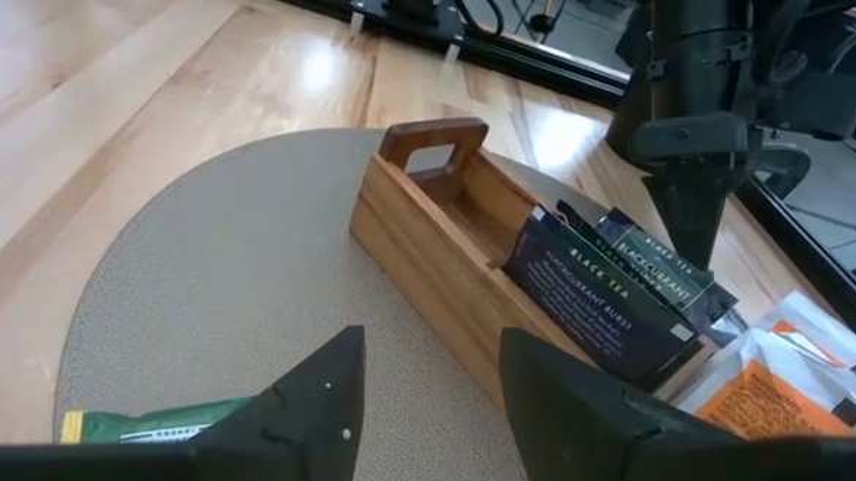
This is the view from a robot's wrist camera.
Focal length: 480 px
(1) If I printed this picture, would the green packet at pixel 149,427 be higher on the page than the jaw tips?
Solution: No.
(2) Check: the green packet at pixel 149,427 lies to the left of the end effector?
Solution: Yes
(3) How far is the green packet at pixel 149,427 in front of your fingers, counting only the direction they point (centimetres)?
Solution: Around 2.8 cm forward.
